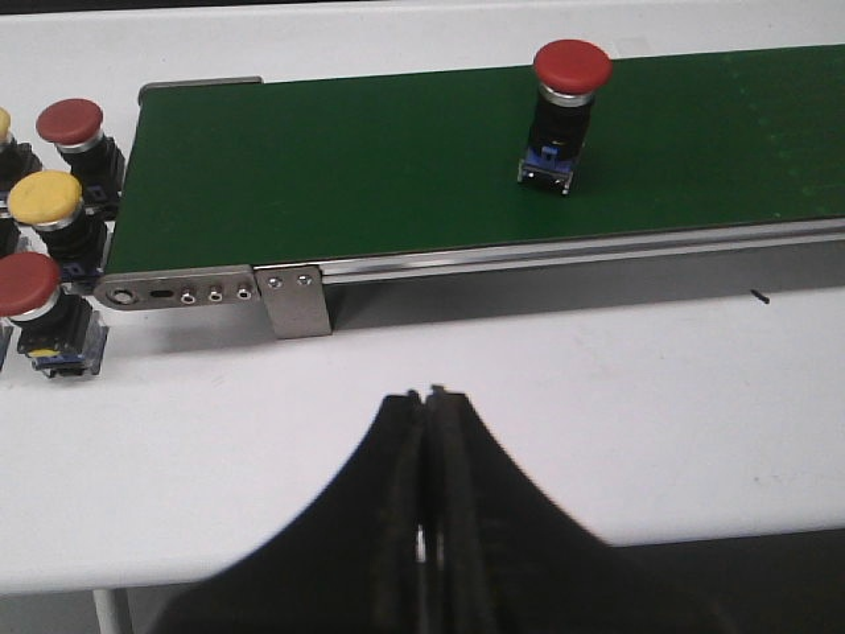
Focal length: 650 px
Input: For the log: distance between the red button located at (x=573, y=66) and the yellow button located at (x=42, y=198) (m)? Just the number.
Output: 0.293
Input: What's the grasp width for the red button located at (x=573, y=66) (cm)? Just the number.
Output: 3.8
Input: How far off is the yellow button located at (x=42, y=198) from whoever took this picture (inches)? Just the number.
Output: 14.2
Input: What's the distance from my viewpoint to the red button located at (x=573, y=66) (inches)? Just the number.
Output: 12.5
